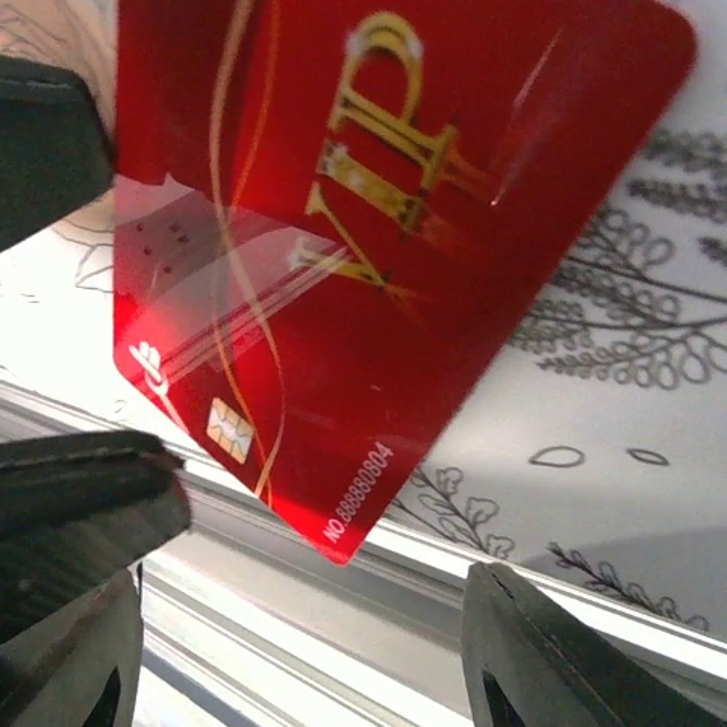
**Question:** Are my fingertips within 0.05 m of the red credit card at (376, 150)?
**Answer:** No.

